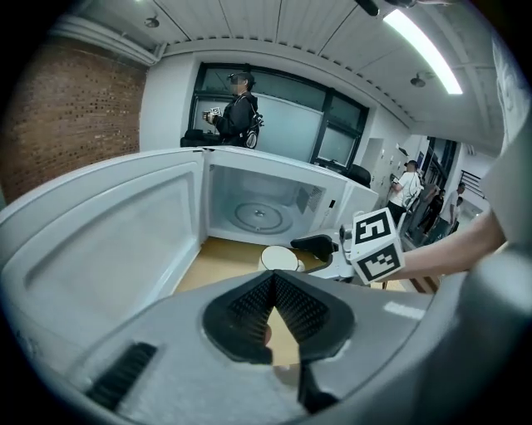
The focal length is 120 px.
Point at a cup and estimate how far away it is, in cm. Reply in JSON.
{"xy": [279, 258], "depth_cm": 23.6}
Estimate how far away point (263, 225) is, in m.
0.397
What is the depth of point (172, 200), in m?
0.177
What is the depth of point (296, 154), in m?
2.275
